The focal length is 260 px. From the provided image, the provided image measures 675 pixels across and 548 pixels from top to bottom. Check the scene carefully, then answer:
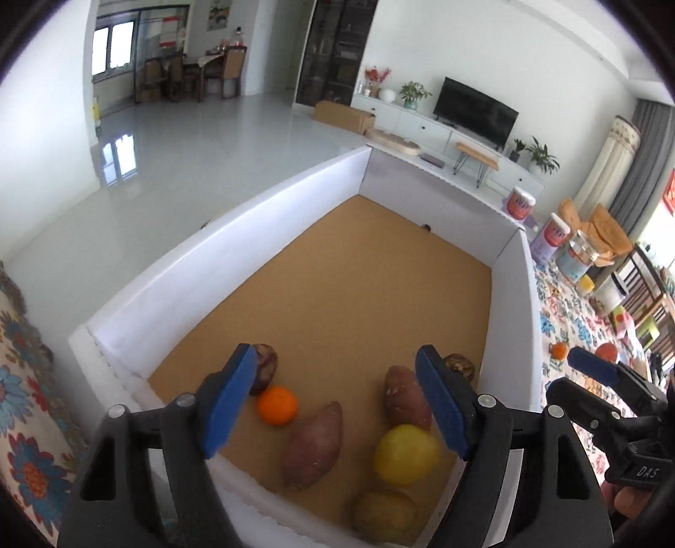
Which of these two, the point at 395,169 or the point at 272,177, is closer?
the point at 395,169

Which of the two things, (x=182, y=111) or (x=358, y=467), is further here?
(x=182, y=111)

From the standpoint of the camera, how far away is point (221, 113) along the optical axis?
2.442 m

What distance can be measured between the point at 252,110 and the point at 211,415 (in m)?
3.451

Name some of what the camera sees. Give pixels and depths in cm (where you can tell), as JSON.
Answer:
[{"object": "yellow fruit", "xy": [405, 454], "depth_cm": 13.8}, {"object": "dark brown fruit", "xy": [264, 371], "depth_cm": 19.7}, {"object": "red fruit", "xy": [608, 351]}, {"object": "white-walled box", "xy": [236, 236], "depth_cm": 22.2}]

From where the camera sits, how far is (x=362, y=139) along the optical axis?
237.2cm

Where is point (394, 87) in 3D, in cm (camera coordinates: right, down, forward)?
(67.3, -215.0, 229.3)

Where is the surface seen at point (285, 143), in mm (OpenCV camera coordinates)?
(-415, -1166, 1990)

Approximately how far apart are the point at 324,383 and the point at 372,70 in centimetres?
318.6

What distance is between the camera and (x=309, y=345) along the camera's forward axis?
0.249 metres

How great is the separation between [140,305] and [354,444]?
202 mm

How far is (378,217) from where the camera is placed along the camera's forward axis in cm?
42.4

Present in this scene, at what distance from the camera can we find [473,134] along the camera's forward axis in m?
2.192

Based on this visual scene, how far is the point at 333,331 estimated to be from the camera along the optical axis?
265mm

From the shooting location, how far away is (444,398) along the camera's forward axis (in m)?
0.079

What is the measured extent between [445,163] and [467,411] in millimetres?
2903

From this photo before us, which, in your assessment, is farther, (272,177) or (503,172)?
(503,172)

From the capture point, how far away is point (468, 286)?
359mm
